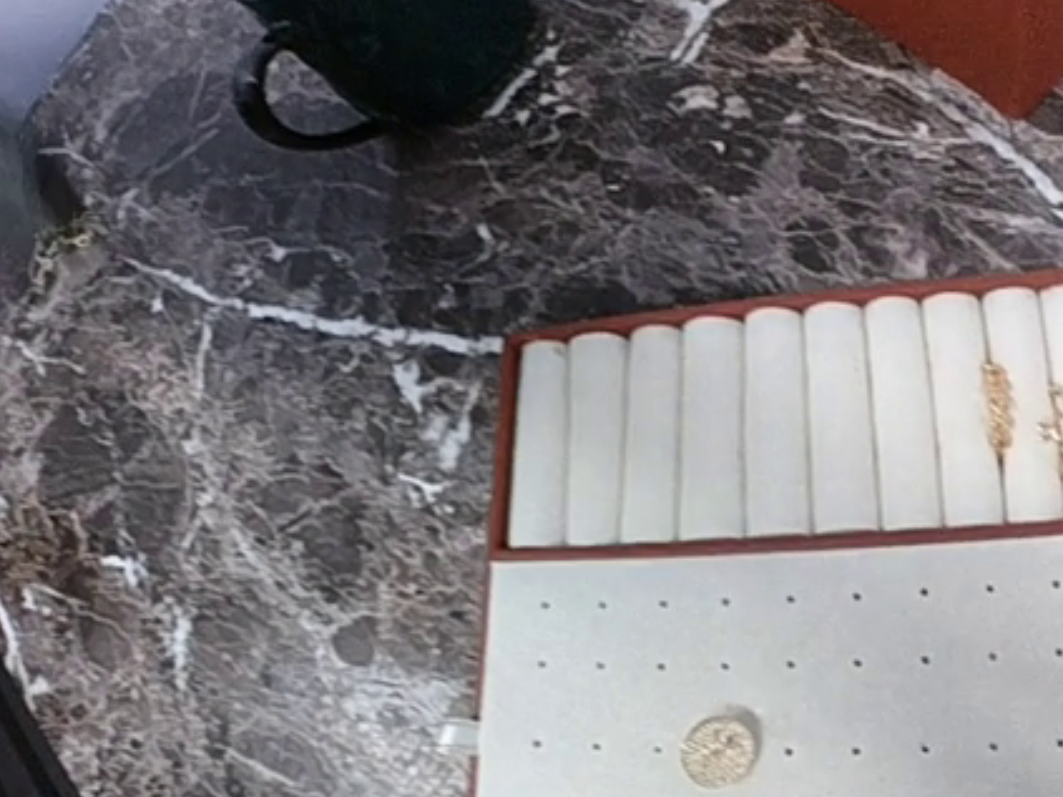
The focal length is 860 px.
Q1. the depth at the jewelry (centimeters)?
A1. 17 centimeters

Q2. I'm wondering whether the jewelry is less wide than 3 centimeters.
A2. yep

